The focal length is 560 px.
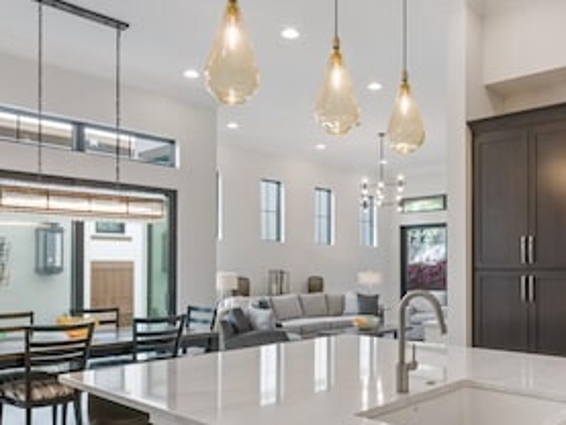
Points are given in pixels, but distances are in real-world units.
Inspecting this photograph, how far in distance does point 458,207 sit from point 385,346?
5.54ft

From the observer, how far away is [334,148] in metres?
9.69

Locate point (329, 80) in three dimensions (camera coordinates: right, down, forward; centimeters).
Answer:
(23, -60, 265)

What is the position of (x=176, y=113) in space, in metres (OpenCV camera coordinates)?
(-1.22, -1.14, 6.98)

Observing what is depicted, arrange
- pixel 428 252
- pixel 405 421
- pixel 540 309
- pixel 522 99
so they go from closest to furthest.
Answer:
pixel 405 421
pixel 540 309
pixel 522 99
pixel 428 252

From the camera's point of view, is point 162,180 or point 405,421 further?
point 162,180

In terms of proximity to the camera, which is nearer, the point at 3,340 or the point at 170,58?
the point at 3,340

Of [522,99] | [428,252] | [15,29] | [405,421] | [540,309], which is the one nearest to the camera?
[405,421]

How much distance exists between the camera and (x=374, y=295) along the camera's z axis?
9.97 meters

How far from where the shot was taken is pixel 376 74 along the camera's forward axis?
6060 millimetres

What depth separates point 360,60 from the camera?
5.70 meters

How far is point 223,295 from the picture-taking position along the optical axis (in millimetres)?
8915

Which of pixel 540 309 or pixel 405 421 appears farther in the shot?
pixel 540 309

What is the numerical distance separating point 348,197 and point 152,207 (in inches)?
269

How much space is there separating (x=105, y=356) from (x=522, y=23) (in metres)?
4.17

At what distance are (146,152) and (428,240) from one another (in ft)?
21.4

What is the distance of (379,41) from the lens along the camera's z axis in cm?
522

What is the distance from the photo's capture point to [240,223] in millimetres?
9465

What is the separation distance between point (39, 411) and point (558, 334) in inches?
182

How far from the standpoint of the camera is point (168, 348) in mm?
4679

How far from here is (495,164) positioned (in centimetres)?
405

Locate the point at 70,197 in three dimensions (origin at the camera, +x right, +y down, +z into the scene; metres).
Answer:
(-1.63, -0.09, 4.60)

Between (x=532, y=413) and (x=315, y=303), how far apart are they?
299 inches
